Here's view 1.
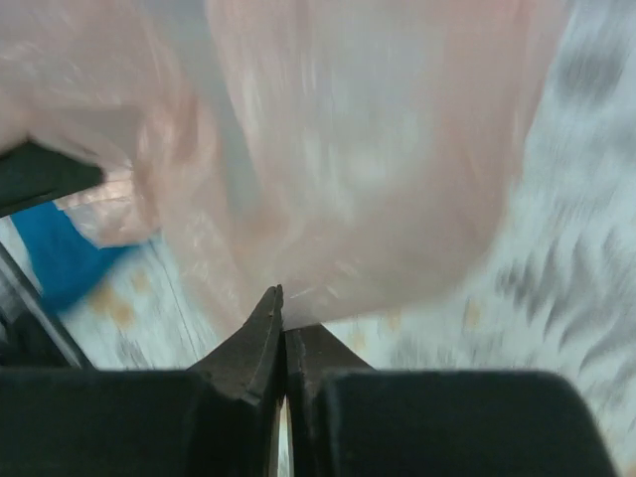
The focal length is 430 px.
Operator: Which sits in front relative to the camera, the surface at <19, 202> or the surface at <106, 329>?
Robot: The surface at <19, 202>
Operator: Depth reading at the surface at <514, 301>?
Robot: Roughly 335 millimeters
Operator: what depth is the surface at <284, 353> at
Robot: Roughly 93 millimeters
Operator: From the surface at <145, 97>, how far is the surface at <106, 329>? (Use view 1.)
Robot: Roughly 337 millimeters
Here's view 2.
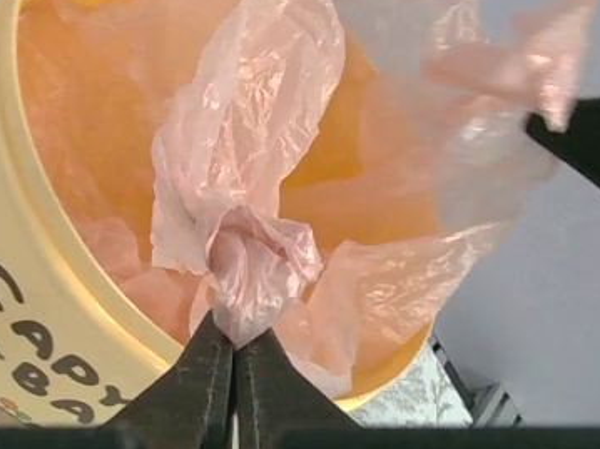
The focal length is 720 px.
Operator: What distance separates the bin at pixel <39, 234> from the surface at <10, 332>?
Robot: Roughly 61 millimeters
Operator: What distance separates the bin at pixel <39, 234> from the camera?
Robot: Roughly 217 millimeters
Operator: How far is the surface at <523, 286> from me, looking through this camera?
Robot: Roughly 797 millimeters
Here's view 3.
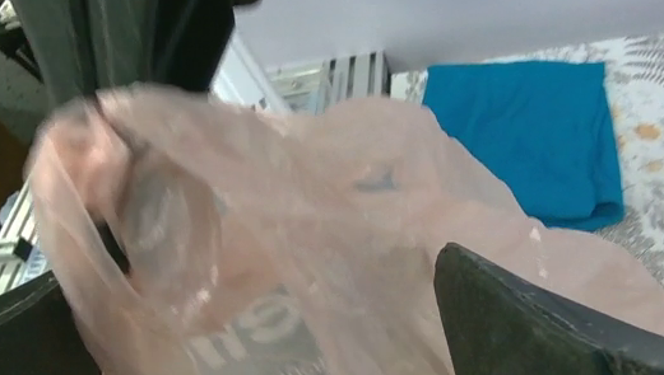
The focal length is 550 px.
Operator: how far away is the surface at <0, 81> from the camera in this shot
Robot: Roughly 2066 millimeters
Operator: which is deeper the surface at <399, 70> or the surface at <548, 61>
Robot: The surface at <399, 70>
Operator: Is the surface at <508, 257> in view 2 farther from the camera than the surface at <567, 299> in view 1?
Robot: Yep
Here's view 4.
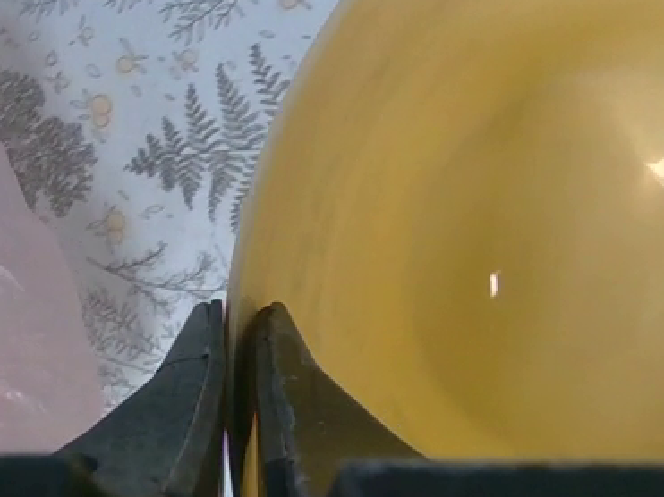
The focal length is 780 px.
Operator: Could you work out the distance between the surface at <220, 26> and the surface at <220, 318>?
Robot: Roughly 274 millimeters
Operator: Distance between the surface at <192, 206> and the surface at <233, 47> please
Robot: Roughly 81 millimeters
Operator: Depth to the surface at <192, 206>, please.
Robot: Roughly 380 millimeters
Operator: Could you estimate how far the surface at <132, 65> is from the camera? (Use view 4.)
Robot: Roughly 378 millimeters
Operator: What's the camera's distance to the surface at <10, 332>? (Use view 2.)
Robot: Roughly 257 millimeters
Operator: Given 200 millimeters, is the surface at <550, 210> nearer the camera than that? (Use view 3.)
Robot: Nope
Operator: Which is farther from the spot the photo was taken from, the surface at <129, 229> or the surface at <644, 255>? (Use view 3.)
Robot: The surface at <644, 255>
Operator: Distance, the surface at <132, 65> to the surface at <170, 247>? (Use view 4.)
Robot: Roughly 94 millimeters
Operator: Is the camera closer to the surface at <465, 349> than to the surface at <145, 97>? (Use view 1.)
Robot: Nope
